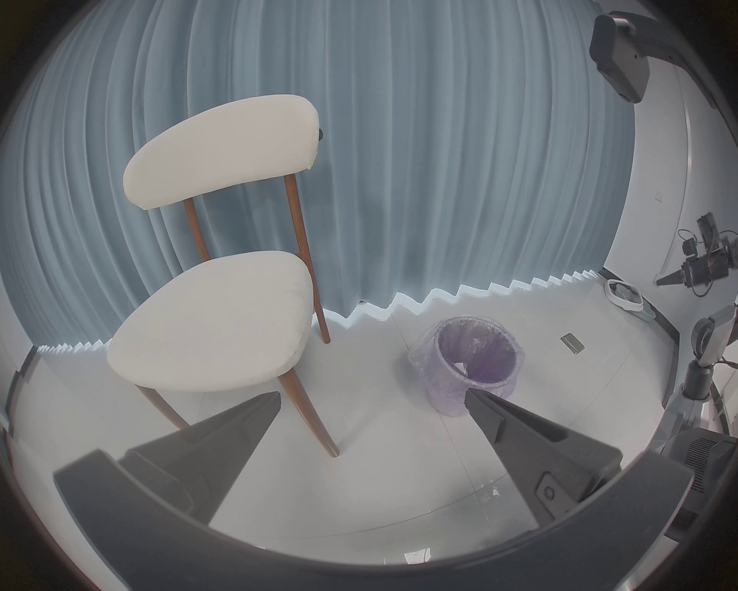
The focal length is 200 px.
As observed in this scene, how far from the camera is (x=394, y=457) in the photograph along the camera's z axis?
1.572ft

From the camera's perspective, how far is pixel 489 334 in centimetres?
55.9

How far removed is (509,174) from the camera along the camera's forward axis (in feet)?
2.146

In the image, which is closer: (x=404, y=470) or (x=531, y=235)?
(x=404, y=470)

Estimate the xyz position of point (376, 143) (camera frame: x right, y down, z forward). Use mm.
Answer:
(24, -480, 528)

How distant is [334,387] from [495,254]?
0.996 m

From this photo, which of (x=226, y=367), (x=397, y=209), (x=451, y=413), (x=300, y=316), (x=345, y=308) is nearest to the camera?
(x=226, y=367)

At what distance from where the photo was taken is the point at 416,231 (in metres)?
0.792

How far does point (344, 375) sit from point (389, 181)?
2.323 feet

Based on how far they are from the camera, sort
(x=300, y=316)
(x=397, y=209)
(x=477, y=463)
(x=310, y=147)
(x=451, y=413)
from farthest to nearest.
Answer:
(x=397, y=209)
(x=451, y=413)
(x=477, y=463)
(x=310, y=147)
(x=300, y=316)

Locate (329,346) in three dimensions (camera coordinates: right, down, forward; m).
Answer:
(-0.170, 0.214, 0.848)

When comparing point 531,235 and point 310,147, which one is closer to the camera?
point 310,147

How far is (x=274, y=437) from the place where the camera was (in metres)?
0.534

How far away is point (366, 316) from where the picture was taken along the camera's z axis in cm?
99.2

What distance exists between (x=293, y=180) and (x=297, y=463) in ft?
2.565

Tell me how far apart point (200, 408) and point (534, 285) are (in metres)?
1.922

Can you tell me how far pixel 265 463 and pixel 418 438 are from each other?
0.485m

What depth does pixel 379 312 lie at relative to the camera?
1.007 metres

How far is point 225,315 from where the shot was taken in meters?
0.272

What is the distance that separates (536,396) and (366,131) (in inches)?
42.28

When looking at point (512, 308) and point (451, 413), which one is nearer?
point (451, 413)

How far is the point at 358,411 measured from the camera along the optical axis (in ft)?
2.002

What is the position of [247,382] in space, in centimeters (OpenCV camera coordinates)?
(-14.2, 9.9, 19.9)
